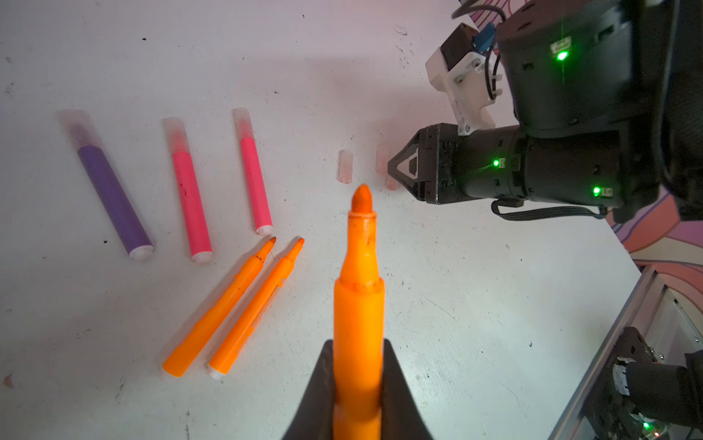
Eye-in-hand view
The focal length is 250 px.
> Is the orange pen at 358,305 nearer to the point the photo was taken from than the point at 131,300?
yes
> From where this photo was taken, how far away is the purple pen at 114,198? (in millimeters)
Looks like 196 millimeters.
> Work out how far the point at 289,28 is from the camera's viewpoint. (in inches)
It's about 13.9 inches away.
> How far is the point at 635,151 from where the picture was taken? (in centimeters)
Roughly 13.4 centimeters from the viewpoint.
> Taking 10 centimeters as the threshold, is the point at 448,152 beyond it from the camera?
yes
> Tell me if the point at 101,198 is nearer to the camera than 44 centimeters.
yes
